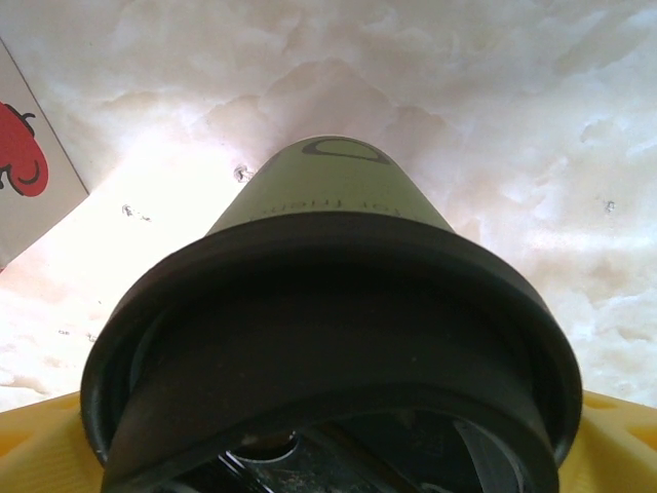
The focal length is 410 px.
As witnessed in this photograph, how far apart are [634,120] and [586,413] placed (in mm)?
129

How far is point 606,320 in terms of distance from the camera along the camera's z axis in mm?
200

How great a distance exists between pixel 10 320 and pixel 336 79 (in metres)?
0.197

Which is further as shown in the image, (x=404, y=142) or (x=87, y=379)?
(x=404, y=142)

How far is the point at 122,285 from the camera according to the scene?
0.620ft

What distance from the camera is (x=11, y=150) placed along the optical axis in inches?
5.21

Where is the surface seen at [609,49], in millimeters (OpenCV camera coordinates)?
(97, -70, 138)

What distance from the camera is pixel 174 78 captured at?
0.470 feet

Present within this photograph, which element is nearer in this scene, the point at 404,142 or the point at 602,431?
the point at 602,431

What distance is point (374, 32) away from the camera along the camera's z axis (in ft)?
0.446

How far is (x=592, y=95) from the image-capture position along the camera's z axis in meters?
0.146

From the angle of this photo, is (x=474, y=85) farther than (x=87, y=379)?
Yes

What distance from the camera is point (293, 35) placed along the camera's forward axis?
0.137 m

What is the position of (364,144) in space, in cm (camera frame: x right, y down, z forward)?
(1.3, -3.9, 15.0)

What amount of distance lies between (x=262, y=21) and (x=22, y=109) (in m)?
0.090

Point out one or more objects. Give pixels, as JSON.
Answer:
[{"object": "takeout coffee", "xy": [330, 196]}]

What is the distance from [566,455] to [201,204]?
0.147 m

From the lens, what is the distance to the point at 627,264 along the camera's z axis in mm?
184
